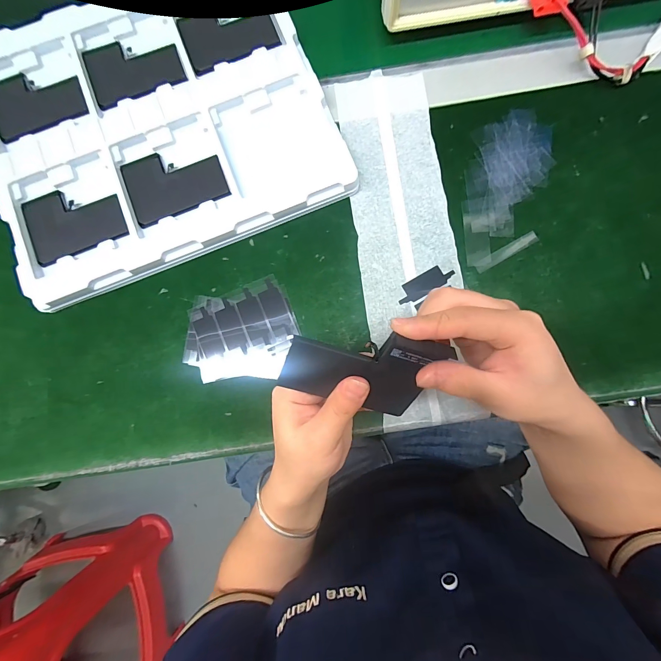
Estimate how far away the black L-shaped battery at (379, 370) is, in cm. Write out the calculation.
Edge pixels: (277, 385), (455, 354)
Actual size ≈ 11.0 cm
Size in the image = √((455 − 277)² + (385 − 354)²) = 181 px
Focal length ≈ 320 px
Distance from the camera = focal length × actual size ÷ size in the image = 320 × 11.0 ÷ 181 = 19.4 cm
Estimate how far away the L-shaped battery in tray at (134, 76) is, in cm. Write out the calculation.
Edge pixels: (90, 82), (178, 53)
Actual size ≈ 9.3 cm
Size in the image = √((178 − 90)² + (82 − 53)²) = 93 px
Distance from the camera = focal length × actual size ÷ size in the image = 320 × 9.3 ÷ 93 = 32.0 cm
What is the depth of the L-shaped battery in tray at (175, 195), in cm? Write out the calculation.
Edge pixels: (129, 198), (220, 165)
Actual size ≈ 9.1 cm
Size in the image = √((220 − 129)² + (198 − 165)²) = 97 px
Distance from the camera = focal length × actual size ÷ size in the image = 320 × 9.1 ÷ 97 = 30.0 cm
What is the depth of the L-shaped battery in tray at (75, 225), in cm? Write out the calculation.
Edge pixels: (29, 237), (118, 203)
Actual size ≈ 9.0 cm
Size in the image = √((118 − 29)² + (237 − 203)²) = 95 px
Distance from the camera = focal length × actual size ÷ size in the image = 320 × 9.0 ÷ 95 = 30.3 cm
